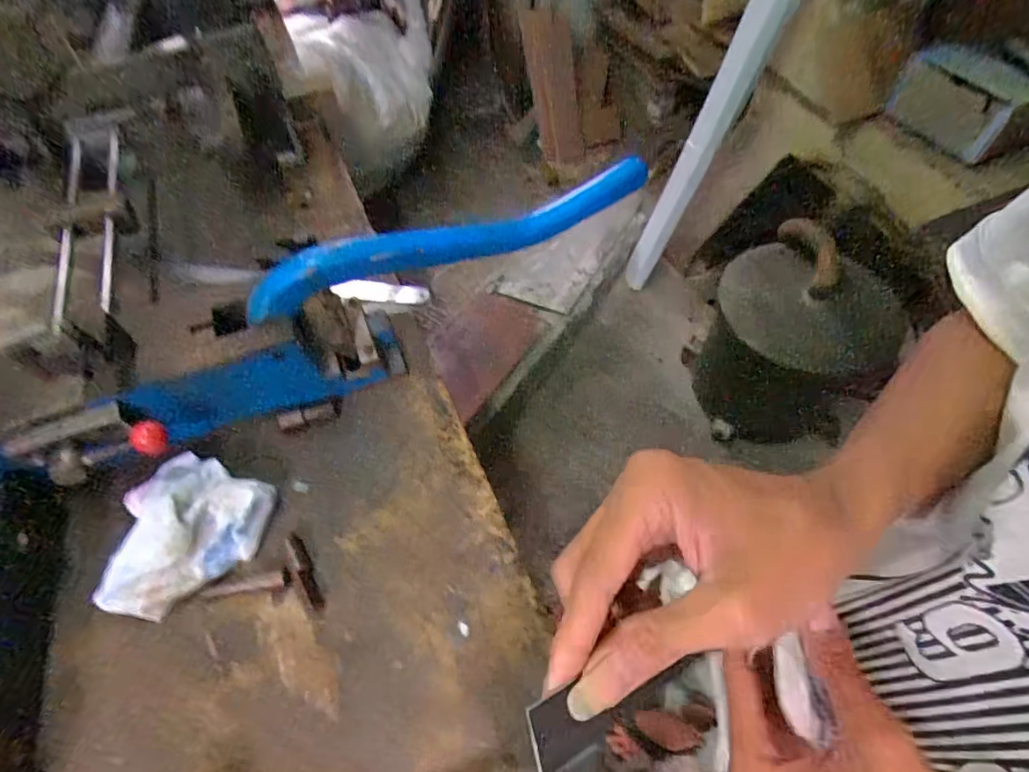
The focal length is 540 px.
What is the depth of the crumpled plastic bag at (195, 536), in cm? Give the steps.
Edge pixels: (211, 458), (157, 622)
Actual size: about 16.7 cm
Apparent size = sqrt((211 - 157)^2 + (622 - 458)^2) = 173 px
Distance from the camera = focal length * actual size / apparent size = 540 * 16.7 / 173 = 52.1 cm
